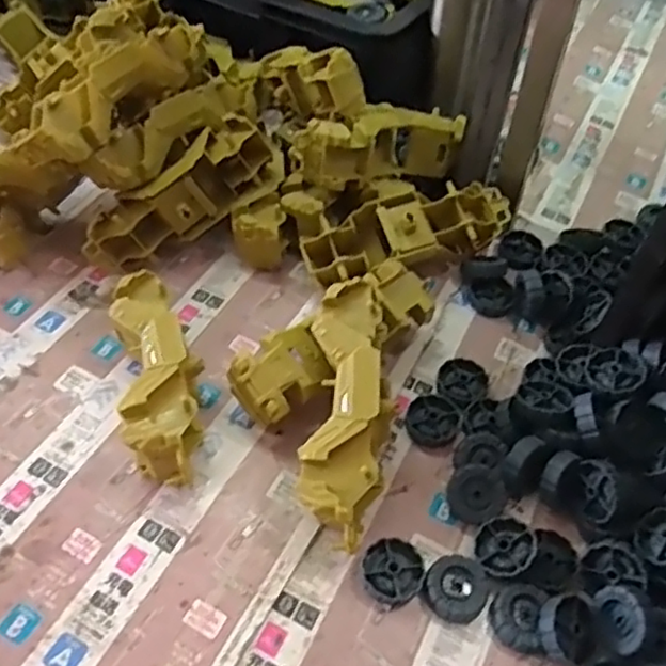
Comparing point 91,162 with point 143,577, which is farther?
point 91,162

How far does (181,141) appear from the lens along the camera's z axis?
1.898ft

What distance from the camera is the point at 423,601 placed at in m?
0.424

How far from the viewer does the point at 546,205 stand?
67.8 centimetres

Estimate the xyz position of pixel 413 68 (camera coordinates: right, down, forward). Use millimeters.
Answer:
(83, -272, 712)

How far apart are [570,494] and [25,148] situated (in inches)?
18.43

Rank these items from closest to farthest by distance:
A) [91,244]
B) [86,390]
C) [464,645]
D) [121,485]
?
[464,645], [121,485], [86,390], [91,244]

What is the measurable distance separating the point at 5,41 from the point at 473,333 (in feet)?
2.185

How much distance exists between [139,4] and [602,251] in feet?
1.807

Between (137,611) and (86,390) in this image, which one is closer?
(137,611)

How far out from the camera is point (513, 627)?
0.412 metres

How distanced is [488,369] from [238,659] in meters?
0.280

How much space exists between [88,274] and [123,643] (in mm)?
320

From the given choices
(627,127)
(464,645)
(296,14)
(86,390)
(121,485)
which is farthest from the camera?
(627,127)

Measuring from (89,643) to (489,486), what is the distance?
0.867 ft

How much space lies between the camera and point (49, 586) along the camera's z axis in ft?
1.396

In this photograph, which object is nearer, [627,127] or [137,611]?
[137,611]

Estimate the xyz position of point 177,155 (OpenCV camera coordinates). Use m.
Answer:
(-0.130, -0.149, 0.579)

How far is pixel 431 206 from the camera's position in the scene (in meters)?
0.585

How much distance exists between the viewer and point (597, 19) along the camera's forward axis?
932mm

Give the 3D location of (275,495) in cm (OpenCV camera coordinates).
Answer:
(-3.9, 11.0, 46.7)

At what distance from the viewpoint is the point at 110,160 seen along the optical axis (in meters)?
0.544

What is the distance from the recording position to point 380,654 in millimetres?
407
